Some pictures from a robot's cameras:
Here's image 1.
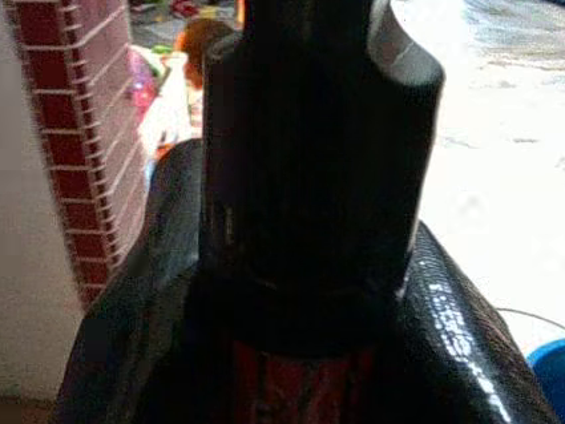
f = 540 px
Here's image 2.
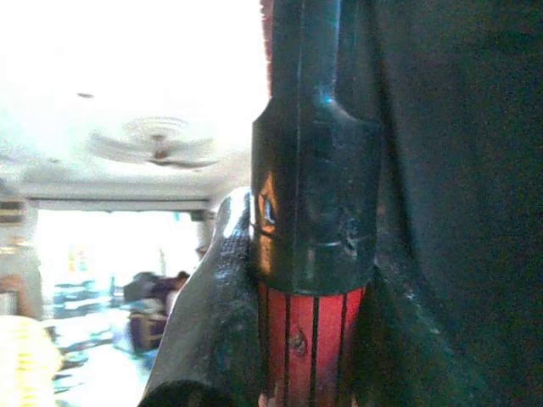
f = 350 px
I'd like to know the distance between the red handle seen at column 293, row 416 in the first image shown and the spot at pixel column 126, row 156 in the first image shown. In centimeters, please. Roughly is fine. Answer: 69 centimetres
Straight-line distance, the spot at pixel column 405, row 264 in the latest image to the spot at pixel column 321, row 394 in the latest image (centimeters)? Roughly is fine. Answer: 3 centimetres
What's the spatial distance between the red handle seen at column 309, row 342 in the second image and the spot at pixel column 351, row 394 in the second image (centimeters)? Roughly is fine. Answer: 2 centimetres
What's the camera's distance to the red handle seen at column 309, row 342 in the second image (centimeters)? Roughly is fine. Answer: 6 centimetres
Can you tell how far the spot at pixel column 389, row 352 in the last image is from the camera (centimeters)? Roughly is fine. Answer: 6 centimetres
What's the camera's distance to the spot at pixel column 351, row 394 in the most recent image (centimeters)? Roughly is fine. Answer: 7 centimetres
